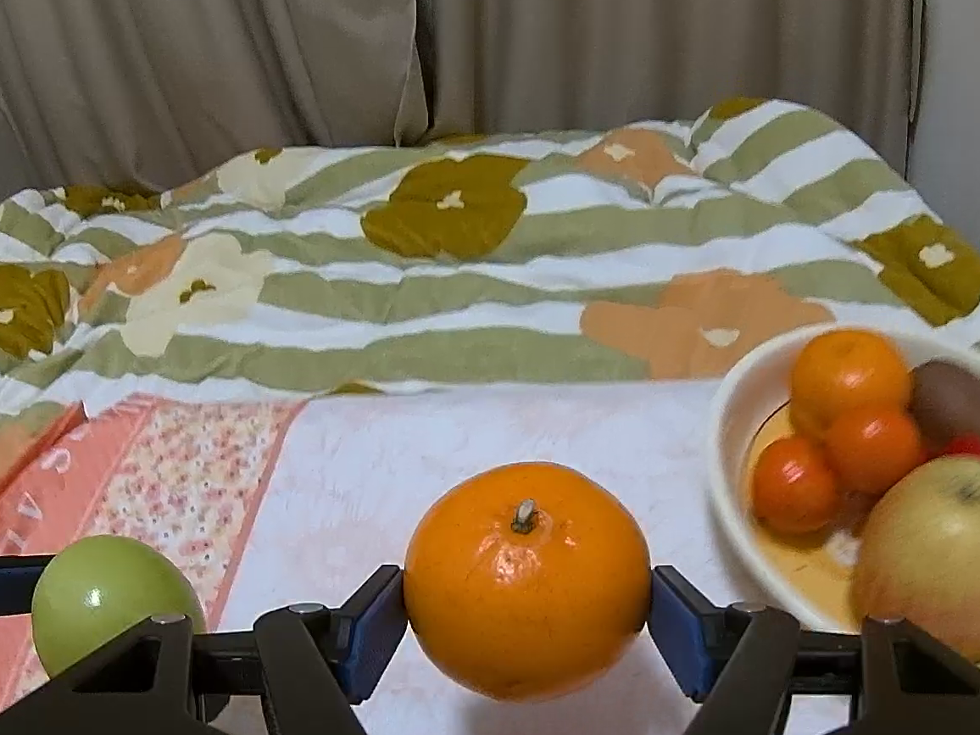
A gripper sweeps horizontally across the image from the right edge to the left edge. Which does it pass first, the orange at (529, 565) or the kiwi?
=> the kiwi
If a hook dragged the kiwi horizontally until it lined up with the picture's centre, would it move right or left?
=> left
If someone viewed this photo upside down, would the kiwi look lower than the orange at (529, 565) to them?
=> yes
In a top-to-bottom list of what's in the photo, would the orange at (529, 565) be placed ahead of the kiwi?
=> no
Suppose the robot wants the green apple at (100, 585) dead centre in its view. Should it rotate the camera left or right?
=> left
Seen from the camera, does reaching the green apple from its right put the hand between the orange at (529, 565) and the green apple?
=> yes
